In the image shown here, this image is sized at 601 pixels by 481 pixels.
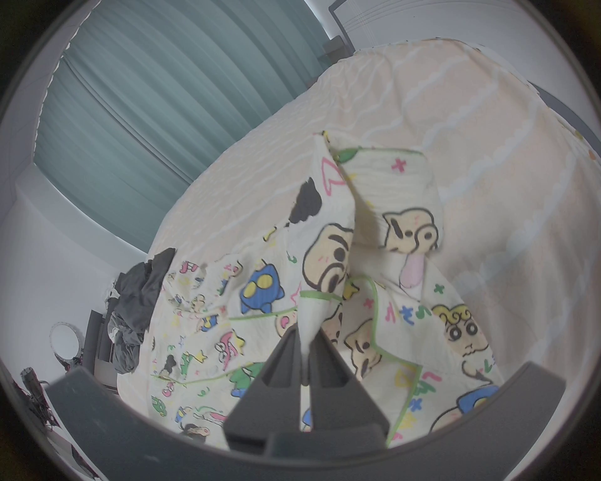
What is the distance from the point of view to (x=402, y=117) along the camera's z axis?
18.8cm

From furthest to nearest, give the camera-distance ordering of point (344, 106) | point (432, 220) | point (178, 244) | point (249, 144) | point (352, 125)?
1. point (249, 144)
2. point (178, 244)
3. point (344, 106)
4. point (352, 125)
5. point (432, 220)

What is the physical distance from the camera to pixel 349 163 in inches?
3.51

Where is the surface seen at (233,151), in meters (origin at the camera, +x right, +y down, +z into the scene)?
(-0.385, -0.511, 0.817)

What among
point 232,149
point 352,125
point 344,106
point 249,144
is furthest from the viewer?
point 232,149

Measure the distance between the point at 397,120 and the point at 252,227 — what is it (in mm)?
286

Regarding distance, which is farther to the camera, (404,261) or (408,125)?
(408,125)

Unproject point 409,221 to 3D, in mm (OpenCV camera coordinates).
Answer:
(73, -13, 96)

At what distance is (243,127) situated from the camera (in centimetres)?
116.2

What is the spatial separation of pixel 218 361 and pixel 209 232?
0.284 m

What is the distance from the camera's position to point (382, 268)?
10.8cm

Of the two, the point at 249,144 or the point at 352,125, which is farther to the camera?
the point at 249,144

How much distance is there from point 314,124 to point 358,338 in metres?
0.449

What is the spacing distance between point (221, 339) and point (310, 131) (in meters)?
0.439

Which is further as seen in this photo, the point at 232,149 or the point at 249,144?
the point at 232,149

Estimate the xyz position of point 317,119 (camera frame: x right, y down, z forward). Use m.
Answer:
(0.047, -0.321, 0.368)

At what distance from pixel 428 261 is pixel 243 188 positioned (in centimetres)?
39.0

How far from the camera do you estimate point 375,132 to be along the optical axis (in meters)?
0.210

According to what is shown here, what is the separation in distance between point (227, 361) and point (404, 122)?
0.394 metres

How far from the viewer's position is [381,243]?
0.105m

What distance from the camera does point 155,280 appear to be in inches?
15.73

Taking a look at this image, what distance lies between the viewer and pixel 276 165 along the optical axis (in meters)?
0.340

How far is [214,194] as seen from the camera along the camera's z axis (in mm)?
520
